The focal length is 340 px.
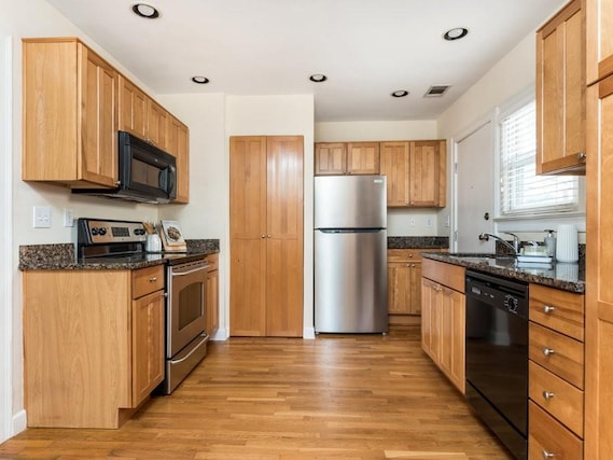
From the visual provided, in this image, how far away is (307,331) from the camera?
355 cm

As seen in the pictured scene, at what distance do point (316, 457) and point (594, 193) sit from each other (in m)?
1.61

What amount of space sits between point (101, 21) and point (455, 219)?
3748 millimetres

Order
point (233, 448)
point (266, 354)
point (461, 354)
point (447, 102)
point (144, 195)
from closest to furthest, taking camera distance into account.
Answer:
point (233, 448), point (461, 354), point (144, 195), point (266, 354), point (447, 102)

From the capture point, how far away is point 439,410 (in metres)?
2.10

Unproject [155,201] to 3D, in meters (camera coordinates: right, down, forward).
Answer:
(-1.36, -0.25, 2.98)

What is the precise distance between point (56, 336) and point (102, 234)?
2.73ft

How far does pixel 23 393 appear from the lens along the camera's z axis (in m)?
1.80

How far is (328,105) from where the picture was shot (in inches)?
153

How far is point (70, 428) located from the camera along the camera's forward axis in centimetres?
181

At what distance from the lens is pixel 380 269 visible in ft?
12.0

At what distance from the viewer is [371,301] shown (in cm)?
363

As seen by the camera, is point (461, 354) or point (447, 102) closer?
point (461, 354)

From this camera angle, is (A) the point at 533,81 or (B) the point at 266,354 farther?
(B) the point at 266,354

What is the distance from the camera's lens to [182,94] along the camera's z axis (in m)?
3.51

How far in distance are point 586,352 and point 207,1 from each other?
2.56m

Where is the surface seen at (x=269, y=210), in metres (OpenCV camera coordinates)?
(-0.39, -0.20, 3.55)

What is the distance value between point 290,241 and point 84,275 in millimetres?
2043

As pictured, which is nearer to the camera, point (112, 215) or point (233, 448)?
point (233, 448)

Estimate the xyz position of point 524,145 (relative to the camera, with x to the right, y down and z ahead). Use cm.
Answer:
(166, -64, 264)

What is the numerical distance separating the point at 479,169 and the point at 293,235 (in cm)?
194

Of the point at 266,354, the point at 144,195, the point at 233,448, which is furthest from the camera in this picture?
the point at 266,354

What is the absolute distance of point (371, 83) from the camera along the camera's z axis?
3.29m
